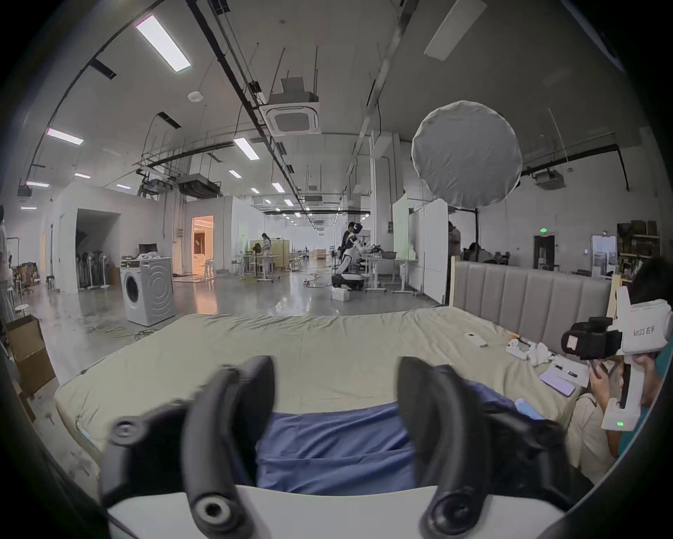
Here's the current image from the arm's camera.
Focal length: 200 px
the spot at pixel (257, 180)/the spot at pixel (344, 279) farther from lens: The spot at pixel (257, 180)
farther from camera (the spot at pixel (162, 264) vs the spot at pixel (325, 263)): The spot at pixel (325, 263)
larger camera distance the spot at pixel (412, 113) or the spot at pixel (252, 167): The spot at pixel (252, 167)
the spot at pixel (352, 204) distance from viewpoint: 7.63 m
